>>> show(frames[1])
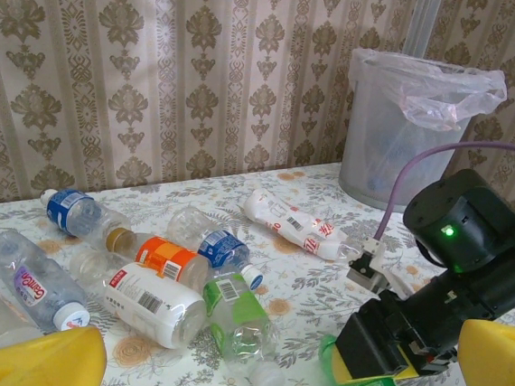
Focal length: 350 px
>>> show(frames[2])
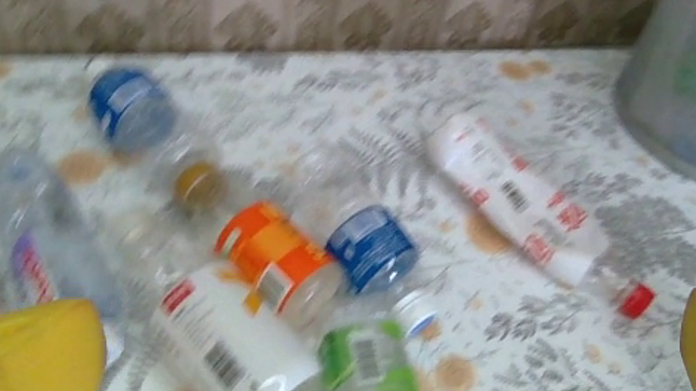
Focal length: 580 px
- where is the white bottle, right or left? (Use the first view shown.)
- Left
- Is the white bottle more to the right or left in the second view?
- Right
